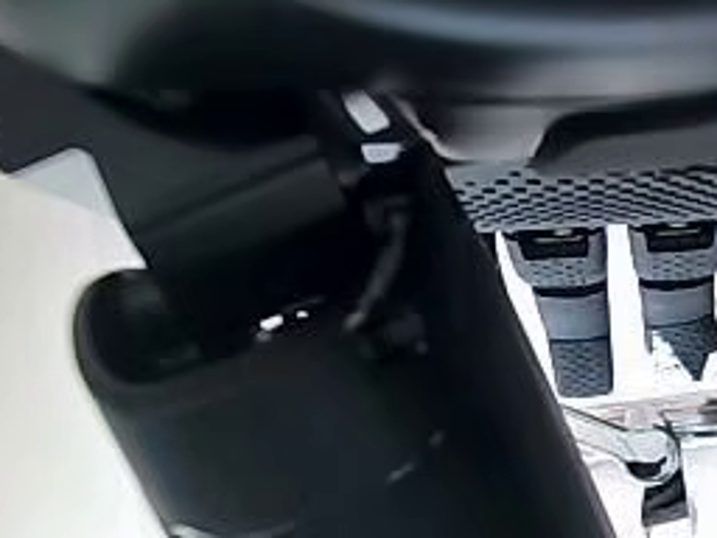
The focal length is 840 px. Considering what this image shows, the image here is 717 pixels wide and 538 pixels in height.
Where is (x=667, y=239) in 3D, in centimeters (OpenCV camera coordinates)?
(5.2, -0.6, 14.0)

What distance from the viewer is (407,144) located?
0.064 meters

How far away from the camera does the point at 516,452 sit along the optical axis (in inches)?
2.31

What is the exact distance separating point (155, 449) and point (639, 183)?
5.3 centimetres

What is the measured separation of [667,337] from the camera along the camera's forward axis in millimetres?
167

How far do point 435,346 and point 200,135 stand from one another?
1.9 cm

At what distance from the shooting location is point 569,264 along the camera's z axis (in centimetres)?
14.4

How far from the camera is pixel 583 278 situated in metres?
0.148

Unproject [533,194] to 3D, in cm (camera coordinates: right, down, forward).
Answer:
(1.8, -0.8, 8.8)

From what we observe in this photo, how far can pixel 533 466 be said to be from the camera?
0.194ft

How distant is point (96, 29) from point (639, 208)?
0.061 metres

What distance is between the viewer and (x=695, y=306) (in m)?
0.158

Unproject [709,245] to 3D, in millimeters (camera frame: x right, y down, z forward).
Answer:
(60, -5, 140)

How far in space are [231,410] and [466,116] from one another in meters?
0.025

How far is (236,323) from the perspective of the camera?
62 millimetres

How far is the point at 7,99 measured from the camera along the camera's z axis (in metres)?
0.061
